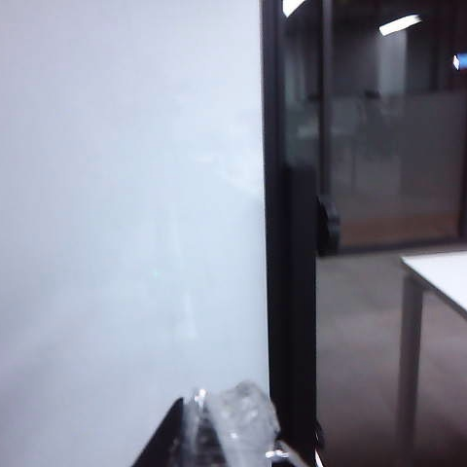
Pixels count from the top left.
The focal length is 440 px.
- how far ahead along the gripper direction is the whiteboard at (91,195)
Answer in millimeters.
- 220 millimeters
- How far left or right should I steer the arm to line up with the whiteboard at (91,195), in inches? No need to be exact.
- 4 inches left
